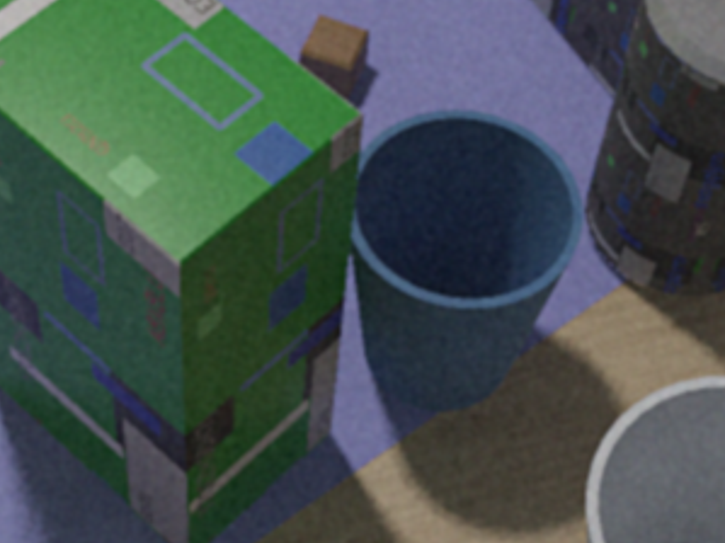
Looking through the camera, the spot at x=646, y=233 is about 63.0 cm away.
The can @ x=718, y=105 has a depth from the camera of 56.5 cm.
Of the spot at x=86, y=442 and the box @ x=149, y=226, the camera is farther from the spot at x=86, y=442.
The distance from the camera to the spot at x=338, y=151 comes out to 47.9 cm.
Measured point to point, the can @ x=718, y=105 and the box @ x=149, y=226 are 19.5 cm apart.
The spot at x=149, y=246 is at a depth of 45.5 cm.
